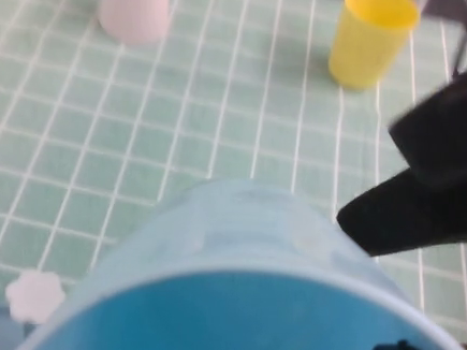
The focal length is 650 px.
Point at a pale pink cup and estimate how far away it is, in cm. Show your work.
Location: (136, 1)
Endpoints: (99, 4), (168, 4)
Apparent size = 168 - 99 = 69 px
Physical size: about 7.4 cm
Depth = focal length * physical size / apparent size = 650 * 7.4 / 69 = 69.7 cm
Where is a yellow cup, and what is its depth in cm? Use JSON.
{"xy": [371, 30], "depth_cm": 65.7}
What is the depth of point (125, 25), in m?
0.698
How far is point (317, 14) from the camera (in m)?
0.793
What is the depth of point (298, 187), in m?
0.614
